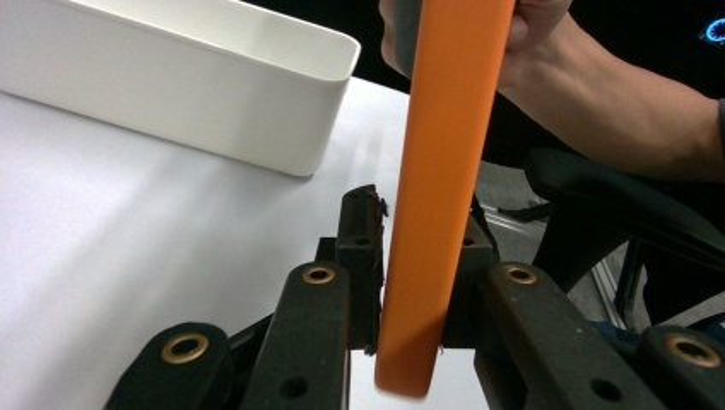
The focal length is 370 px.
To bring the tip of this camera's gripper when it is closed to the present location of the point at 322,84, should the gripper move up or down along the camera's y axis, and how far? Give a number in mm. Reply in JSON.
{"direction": "up", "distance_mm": 89}

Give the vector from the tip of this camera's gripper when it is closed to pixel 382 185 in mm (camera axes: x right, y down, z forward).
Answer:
(8, -26, 224)

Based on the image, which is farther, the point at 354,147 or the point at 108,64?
the point at 354,147

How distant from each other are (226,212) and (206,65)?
0.10m

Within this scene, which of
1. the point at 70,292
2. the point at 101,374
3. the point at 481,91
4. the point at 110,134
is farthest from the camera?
the point at 110,134

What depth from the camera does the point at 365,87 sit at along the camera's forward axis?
1.546 ft

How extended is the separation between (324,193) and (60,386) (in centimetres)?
19.9

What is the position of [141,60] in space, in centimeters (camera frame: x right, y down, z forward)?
(-15.2, -10.0, 25.3)

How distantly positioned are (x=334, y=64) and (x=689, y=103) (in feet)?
0.97

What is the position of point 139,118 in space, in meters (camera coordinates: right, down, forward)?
(-0.173, -0.068, 0.286)

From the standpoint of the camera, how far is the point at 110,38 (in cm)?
24.5

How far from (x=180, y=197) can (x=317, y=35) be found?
0.18m

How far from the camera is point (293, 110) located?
26.4 centimetres

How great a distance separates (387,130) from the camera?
0.41 m

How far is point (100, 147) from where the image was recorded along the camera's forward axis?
0.28m

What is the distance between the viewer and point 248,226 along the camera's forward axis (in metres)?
0.26

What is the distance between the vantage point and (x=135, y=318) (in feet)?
0.65

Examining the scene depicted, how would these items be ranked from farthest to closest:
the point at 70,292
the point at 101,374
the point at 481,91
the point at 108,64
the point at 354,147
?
the point at 354,147 → the point at 108,64 → the point at 70,292 → the point at 101,374 → the point at 481,91

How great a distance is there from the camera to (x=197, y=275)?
225 mm

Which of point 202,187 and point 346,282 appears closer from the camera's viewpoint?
point 346,282

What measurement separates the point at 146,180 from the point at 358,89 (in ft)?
0.91

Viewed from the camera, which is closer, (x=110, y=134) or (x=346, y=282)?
(x=346, y=282)

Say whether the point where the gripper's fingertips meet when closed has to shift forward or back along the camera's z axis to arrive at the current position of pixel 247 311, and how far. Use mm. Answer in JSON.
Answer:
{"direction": "forward", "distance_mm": 104}

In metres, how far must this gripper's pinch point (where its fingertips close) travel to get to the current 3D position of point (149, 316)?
0.16

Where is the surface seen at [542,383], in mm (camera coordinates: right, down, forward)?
(25, 25, 51)

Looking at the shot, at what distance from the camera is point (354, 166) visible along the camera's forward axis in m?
0.35

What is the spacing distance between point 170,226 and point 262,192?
2.81 inches
